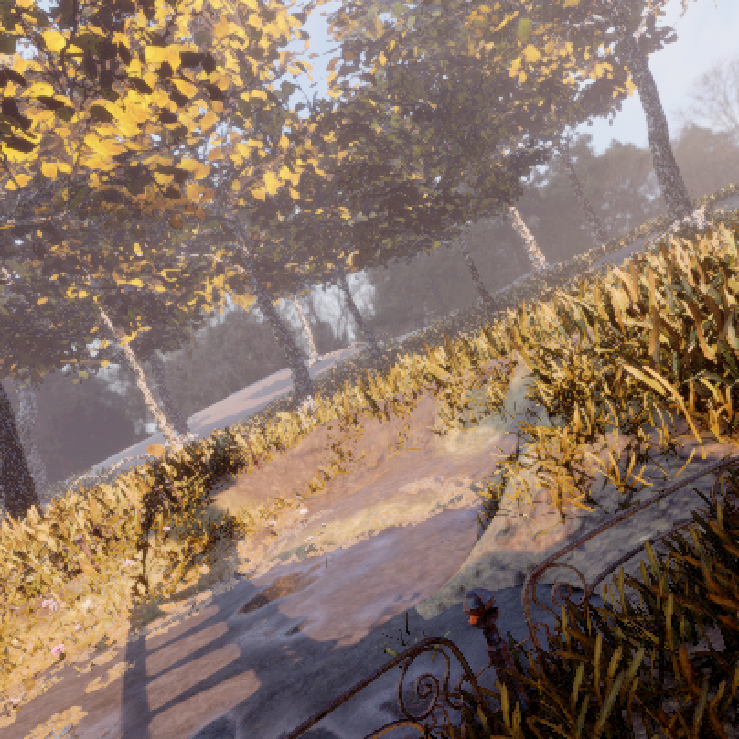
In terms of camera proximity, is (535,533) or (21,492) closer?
(535,533)

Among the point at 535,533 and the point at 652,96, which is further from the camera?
the point at 652,96

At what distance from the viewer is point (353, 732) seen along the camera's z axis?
4660mm

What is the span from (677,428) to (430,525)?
4.53 metres

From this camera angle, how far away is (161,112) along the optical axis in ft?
76.2

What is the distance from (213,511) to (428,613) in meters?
8.55

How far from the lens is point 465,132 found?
39.1 m

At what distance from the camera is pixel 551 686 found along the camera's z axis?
228cm

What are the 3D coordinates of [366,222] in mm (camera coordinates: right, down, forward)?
(84, -10513, 42502)

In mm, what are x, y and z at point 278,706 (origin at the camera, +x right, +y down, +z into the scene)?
(-822, 3213, 5646)

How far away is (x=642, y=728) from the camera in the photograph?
206cm

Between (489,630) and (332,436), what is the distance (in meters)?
13.1

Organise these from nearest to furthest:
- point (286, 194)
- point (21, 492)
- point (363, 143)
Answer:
point (21, 492) < point (363, 143) < point (286, 194)

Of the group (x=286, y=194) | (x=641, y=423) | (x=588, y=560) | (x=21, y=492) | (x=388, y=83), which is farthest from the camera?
(x=286, y=194)

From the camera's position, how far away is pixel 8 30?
1992 cm

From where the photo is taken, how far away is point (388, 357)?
51.7 m

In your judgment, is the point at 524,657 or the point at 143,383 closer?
the point at 524,657

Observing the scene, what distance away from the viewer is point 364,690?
5.22 metres

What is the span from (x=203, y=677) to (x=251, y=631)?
957 mm

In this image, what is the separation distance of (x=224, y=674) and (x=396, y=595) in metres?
2.17

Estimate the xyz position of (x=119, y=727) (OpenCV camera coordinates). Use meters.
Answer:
(-2.73, 4.01, 6.86)

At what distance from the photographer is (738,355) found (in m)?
5.86

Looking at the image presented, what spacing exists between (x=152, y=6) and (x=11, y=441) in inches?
641
